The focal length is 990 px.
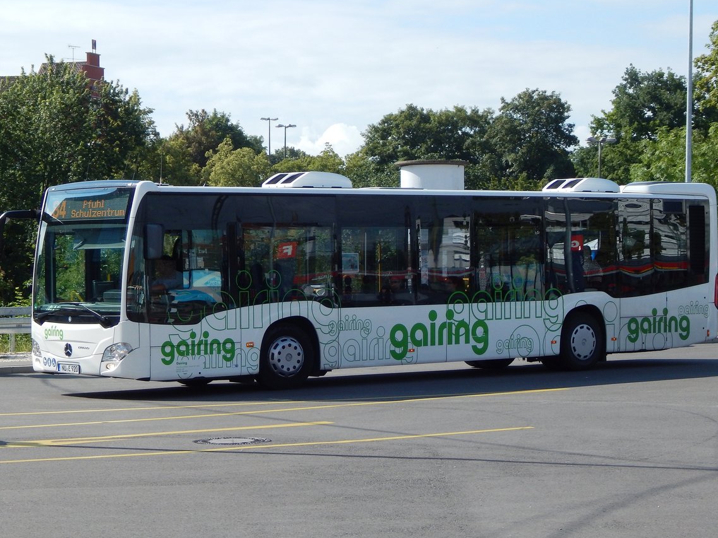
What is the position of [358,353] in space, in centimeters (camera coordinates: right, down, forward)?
(-1, 130, 1515)

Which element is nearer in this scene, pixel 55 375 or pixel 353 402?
pixel 353 402

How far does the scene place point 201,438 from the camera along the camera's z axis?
402 inches

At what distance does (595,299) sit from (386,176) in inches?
1956

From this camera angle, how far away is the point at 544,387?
598 inches

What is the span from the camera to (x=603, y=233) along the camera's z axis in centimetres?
1772

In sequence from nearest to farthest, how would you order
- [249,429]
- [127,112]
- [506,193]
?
[249,429] < [506,193] < [127,112]

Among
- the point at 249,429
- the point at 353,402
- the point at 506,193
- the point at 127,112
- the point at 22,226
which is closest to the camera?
the point at 249,429

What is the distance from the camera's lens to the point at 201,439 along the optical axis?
33.2 feet

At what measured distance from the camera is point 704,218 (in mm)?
18957

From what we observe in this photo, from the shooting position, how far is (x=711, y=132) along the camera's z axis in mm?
44050

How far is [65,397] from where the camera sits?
46.3 feet

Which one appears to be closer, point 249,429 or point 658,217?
point 249,429

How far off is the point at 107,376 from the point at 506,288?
6.81 meters

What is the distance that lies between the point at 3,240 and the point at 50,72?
133 ft

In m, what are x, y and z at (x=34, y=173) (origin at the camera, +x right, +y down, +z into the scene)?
(-14.92, -4.38, 45.47)

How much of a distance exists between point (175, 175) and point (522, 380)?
192 ft

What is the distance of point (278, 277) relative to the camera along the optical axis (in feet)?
47.6

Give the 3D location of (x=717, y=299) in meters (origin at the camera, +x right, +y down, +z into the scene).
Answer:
(6.86, 0.58, 18.95)

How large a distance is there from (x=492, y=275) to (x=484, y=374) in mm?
2087

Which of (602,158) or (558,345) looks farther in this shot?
(602,158)

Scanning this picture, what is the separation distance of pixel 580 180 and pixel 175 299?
8277 millimetres

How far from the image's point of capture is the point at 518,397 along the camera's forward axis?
1383 centimetres
